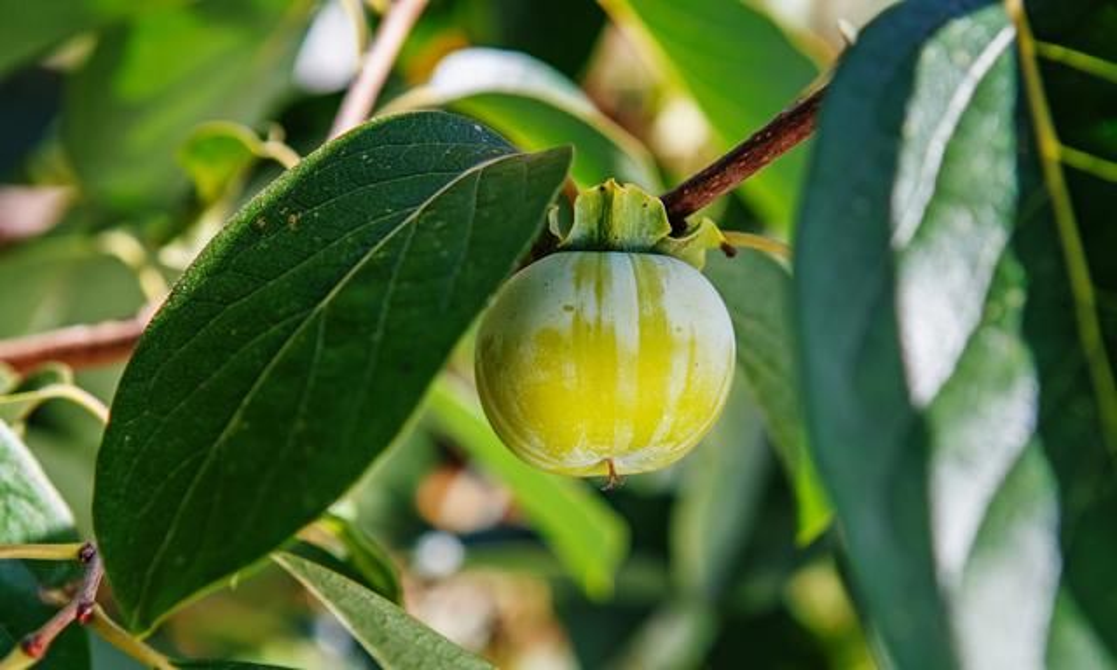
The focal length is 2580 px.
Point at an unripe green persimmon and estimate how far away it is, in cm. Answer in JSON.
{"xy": [604, 362], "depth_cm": 45.4}
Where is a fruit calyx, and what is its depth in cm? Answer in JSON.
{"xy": [632, 225], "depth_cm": 47.5}
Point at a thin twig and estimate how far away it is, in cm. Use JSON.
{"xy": [744, 159], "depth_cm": 46.0}
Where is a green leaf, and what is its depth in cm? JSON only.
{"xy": [304, 346], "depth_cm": 41.8}
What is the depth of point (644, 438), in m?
0.462
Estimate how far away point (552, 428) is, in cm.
45.8
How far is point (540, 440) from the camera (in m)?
0.460
